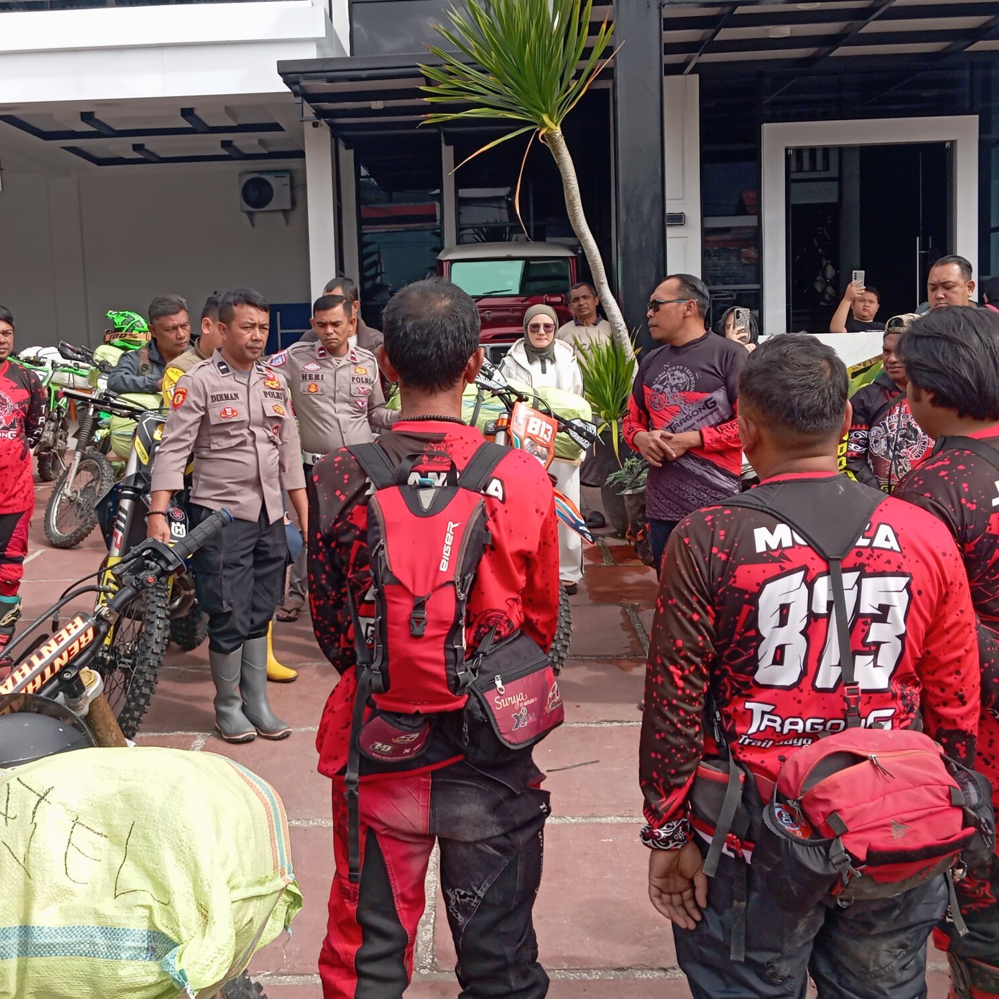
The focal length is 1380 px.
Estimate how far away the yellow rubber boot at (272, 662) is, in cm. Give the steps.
Edge pixels: (268, 625), (297, 679)
True size ≈ 27.3 cm
Size in pixels = √((297 - 268)² + (679 - 625)²) = 61 px
Distance = focal length · true size / size in pixels = 1380 · 27.3 / 61 = 617.6 cm
